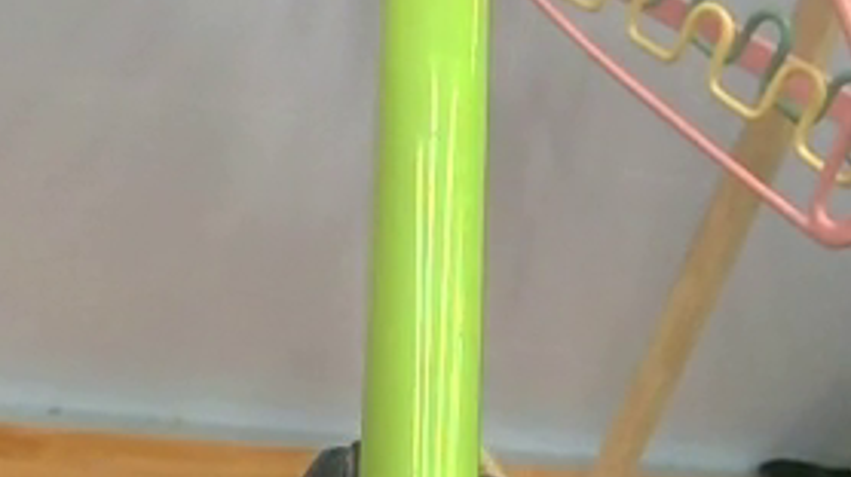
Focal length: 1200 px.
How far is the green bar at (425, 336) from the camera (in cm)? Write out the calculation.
True span: about 1.1 cm
Edge pixels: (368, 334), (481, 339)
Apparent span = sqrt((481 - 368)^2 + (339 - 334)^2) = 113 px
Distance from the camera = focal length * true span / apparent span = 1200 * 1.1 / 113 = 11.7 cm
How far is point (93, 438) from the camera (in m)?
0.80
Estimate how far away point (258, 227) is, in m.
0.77
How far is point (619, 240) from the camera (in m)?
0.83
